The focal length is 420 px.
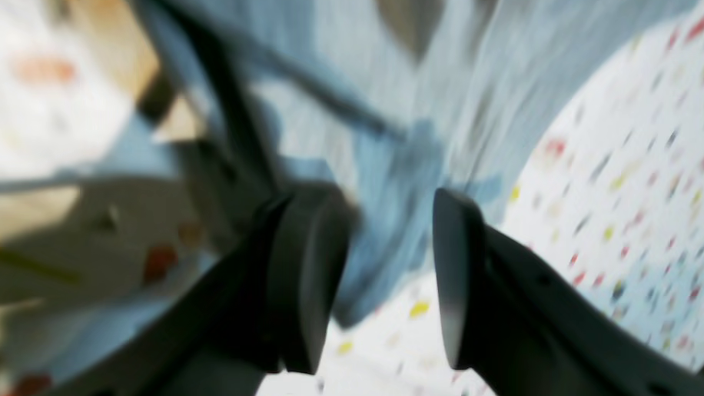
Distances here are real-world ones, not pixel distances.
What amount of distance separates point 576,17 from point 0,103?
202 millimetres

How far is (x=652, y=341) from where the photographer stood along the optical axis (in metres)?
0.33

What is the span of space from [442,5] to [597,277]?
0.21 m

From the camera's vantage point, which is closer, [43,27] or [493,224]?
[43,27]

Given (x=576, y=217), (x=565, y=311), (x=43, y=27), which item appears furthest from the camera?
(x=576, y=217)

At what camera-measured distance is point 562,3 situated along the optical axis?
0.570 feet

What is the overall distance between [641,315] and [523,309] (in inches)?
12.34

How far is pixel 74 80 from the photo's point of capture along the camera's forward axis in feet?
0.38

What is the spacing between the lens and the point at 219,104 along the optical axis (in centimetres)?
13.1

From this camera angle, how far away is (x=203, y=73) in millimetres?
126

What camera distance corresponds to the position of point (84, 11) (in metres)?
0.11

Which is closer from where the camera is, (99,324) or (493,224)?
(99,324)

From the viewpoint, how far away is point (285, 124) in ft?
0.46

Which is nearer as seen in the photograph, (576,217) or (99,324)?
(99,324)

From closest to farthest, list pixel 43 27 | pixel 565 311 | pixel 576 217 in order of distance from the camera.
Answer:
pixel 565 311
pixel 43 27
pixel 576 217

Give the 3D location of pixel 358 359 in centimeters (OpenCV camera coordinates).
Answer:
(0.3, 7.8, 19.9)

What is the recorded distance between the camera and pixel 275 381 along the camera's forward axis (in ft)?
0.60

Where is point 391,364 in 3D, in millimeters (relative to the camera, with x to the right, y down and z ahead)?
(21, 86, 211)

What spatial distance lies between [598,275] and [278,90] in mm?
240

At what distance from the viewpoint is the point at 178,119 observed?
13.0cm

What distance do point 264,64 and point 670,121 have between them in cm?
23.9

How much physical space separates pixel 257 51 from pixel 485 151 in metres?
0.10

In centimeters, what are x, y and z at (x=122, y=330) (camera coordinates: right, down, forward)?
(-7.7, 4.5, 14.4)
